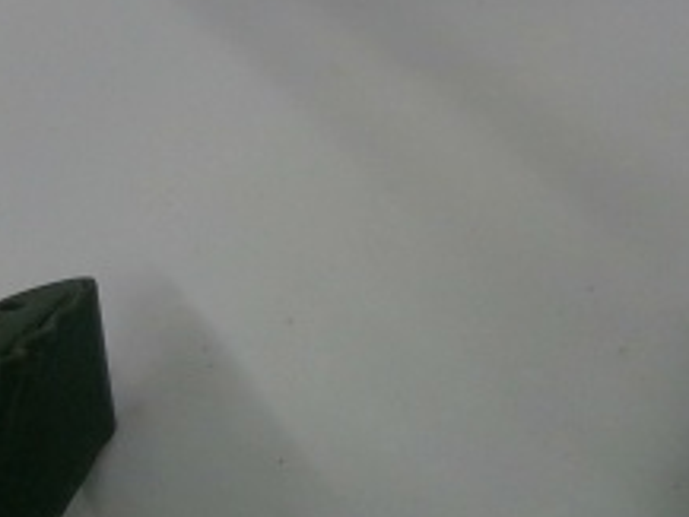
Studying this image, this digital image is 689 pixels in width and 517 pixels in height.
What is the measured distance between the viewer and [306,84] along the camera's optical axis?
0.144 metres

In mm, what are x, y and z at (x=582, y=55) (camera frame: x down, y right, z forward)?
(-43, 51, 143)

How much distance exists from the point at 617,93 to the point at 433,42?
0.040 m

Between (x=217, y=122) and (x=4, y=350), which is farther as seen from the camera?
(x=217, y=122)

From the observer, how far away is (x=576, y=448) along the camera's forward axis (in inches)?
4.40

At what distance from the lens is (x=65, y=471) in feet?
0.331

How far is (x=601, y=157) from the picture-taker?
0.133 m

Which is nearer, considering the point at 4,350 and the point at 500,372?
the point at 4,350

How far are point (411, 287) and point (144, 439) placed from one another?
2.06 inches

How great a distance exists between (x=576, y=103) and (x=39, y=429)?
113 millimetres

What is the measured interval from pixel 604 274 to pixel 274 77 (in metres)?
0.077

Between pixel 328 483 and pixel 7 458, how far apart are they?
5.0 cm

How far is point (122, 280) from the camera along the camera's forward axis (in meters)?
0.128

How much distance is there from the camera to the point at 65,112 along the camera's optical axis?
14.5 centimetres

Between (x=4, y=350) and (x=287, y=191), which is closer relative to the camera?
(x=4, y=350)

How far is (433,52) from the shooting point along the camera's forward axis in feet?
0.479

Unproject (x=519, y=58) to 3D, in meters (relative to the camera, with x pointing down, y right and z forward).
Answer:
(-0.042, 0.037, 0.144)

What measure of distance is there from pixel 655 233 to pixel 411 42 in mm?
64

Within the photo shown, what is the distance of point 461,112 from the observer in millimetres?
139

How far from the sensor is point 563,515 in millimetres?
108

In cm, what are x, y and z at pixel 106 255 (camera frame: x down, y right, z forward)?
(-0.1, -4.4, 13.1)
